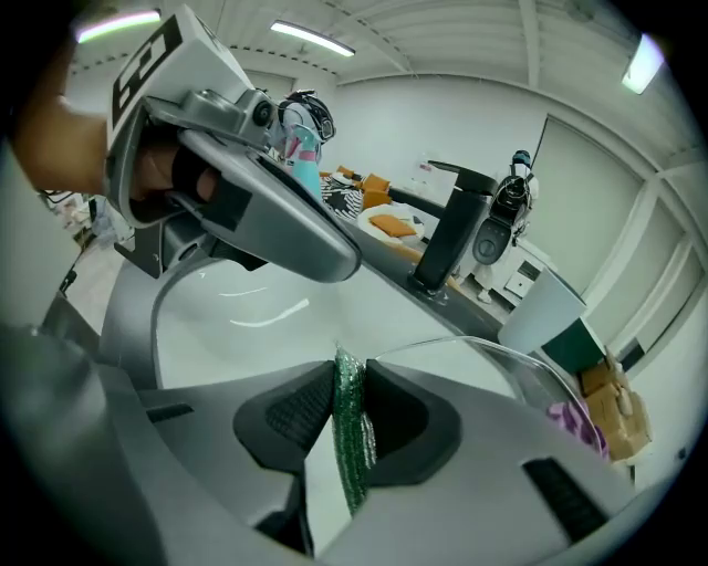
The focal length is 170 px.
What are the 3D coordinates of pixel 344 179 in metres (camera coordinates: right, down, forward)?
(-0.224, -2.095, 3.103)

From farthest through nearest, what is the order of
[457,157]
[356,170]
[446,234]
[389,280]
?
[356,170]
[457,157]
[389,280]
[446,234]

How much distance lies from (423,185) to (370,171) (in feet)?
4.62

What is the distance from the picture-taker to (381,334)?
195 mm

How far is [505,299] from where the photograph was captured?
1839 millimetres

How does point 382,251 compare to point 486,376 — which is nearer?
point 486,376

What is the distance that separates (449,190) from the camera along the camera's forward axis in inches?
86.96

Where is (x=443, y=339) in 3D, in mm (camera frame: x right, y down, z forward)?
(112, 74, 194)

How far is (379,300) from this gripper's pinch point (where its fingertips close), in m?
0.14

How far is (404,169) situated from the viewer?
2.60 metres

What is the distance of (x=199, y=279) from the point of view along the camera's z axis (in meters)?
0.19

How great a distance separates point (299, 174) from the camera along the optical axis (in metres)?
0.27

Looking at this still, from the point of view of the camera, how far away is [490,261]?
1.38 meters

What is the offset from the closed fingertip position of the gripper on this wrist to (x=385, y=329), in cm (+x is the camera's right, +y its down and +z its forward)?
(4.4, 0.6, 9.4)

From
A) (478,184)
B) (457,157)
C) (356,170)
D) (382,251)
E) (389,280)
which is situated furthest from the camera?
(356,170)

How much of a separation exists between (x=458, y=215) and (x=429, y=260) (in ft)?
0.24

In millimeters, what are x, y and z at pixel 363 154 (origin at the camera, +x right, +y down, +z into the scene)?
(165, -2700, 3025)

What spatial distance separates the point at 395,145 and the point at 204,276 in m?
3.54

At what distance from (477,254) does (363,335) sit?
1.78 m

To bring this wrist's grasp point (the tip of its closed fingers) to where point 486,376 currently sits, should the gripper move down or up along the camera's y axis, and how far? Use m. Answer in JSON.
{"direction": "down", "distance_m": 0.064}

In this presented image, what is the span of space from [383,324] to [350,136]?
14.341 feet

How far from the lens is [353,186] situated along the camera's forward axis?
10.514 feet

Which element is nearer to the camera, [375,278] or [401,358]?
[401,358]

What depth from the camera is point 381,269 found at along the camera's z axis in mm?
278

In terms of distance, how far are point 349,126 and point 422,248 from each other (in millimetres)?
3226

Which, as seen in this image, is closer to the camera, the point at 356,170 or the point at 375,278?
the point at 375,278
